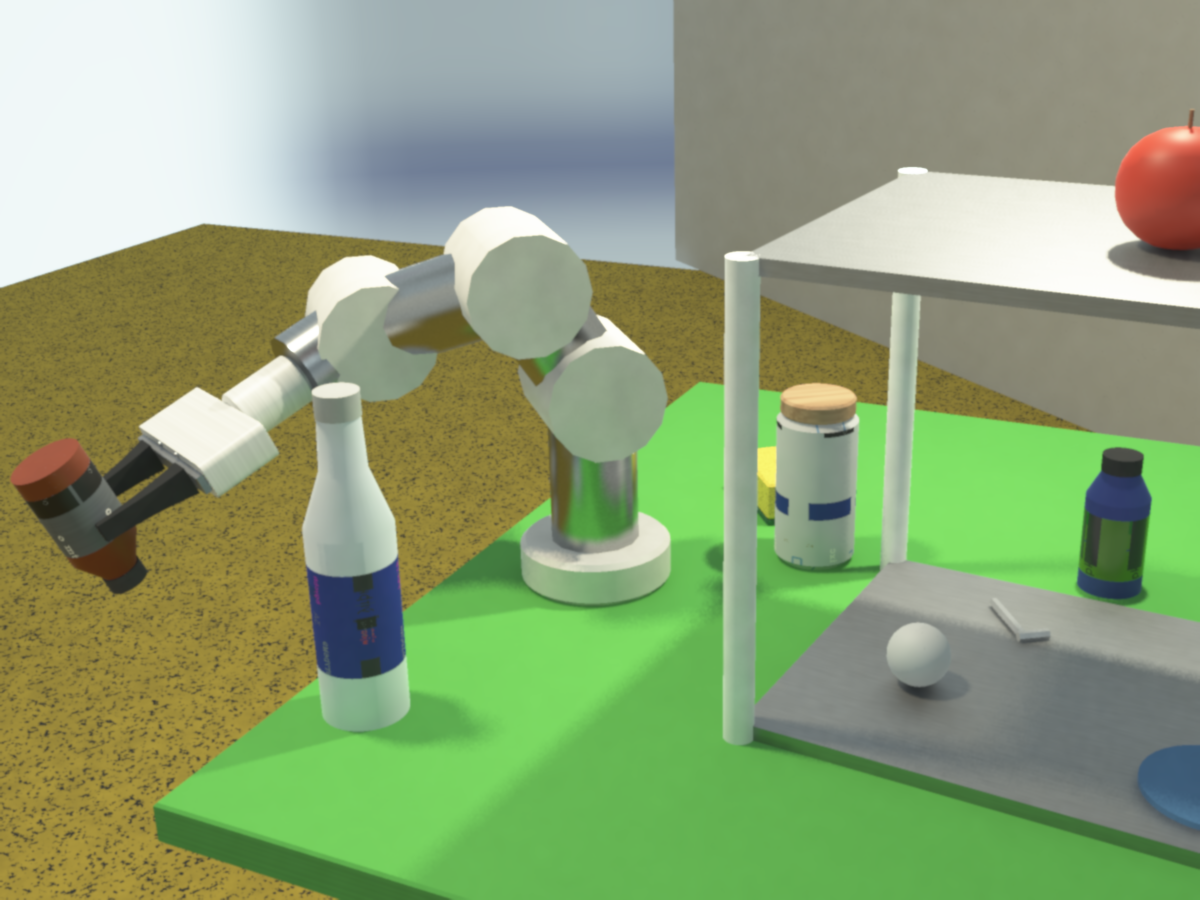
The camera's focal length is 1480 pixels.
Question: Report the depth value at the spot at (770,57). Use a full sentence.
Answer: The camera's distance to the spot at (770,57) comes out to 5.091 m.

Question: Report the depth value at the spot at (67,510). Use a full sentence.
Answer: The camera's distance to the spot at (67,510) comes out to 1.038 m.

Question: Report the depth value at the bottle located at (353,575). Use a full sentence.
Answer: The camera's distance to the bottle located at (353,575) comes out to 0.951 m.

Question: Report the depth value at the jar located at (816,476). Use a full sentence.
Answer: The camera's distance to the jar located at (816,476) comes out to 1.165 m.

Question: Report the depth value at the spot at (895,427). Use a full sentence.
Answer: The camera's distance to the spot at (895,427) comes out to 1.144 m.

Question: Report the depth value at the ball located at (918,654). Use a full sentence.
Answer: The camera's distance to the ball located at (918,654) comes out to 0.983 m.

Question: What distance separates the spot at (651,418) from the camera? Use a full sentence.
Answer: From the viewpoint of this photo, the spot at (651,418) is 1.116 m away.

